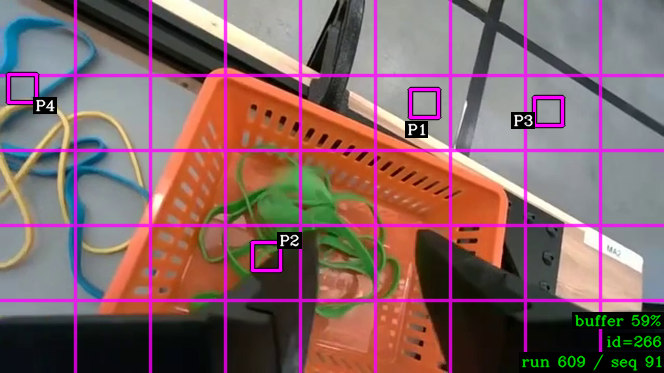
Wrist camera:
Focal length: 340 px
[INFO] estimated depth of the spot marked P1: 1.34 meters
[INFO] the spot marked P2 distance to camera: 0.18 meters
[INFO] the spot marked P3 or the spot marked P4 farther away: the spot marked P3
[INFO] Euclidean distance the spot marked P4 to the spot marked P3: 1.85 meters
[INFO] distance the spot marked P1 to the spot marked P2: 1.27 meters
